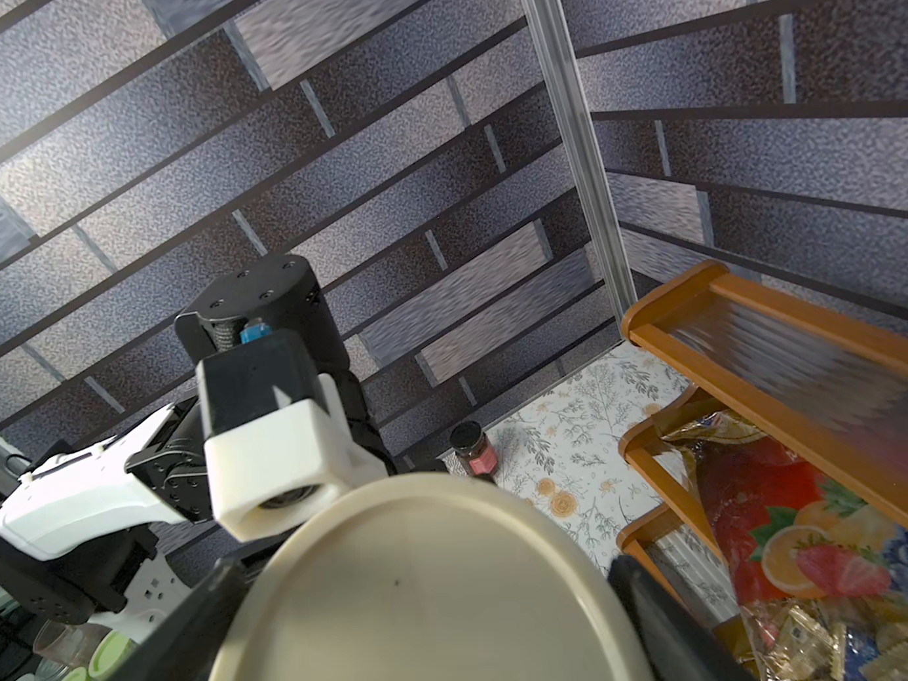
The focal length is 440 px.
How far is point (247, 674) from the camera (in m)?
0.081
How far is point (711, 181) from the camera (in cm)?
52.3
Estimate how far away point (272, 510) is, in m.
0.123
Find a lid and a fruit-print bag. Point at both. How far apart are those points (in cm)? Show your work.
Lid: pixel (430, 606), depth: about 8.1 cm
Fruit-print bag: pixel (863, 609), depth: about 26.9 cm
Offset across the image: about 29.2 cm
Depth offset = 26.9 - 8.1 = 18.8 cm
Straight-line distance = sqrt(offset across the image^2 + depth offset^2) = sqrt(29.2^2 + 18.8^2) = 34.7 cm
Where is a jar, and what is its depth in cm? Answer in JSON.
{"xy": [474, 451], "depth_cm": 70.1}
